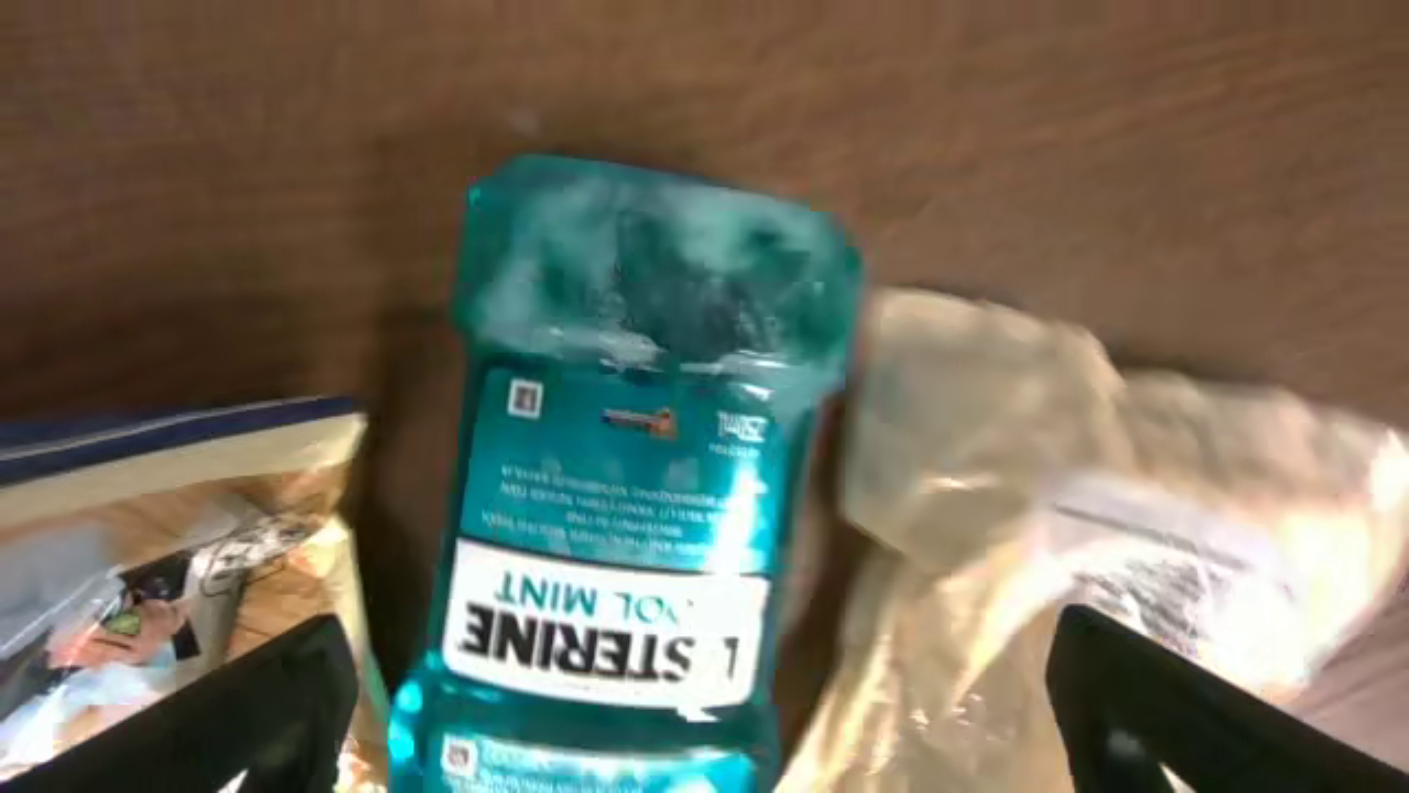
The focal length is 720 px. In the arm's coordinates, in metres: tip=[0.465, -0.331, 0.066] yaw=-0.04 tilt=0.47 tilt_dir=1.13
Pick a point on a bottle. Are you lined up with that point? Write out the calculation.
Bottle: pixel (628, 485)
Spot straight below the gripper: (667, 587)
Gap right in the image ≈ -0.007 m
Gap up in the image ≈ 0.018 m
Image right, in the arm's axes = (cos(yaw), sin(yaw)) = (cos(-0.04), sin(-0.04)) = (0.999, -0.040)
Image up, in the arm's axes = (-sin(yaw), cos(yaw)) = (0.040, 0.999)
Move = gap right × image right + gap up × image up = -0.007 × (0.999, -0.040) + 0.018 × (0.040, 0.999) = (-0.006, 0.018) m
New position = tip + move = (0.465, -0.331) + (-0.006, 0.018) = (0.459, -0.313) m
Length of the move = √((-0.006)² + 0.018²) = 0.019 m
Lined up (within 0.02 m)? 0.019 < 0.02, so yes
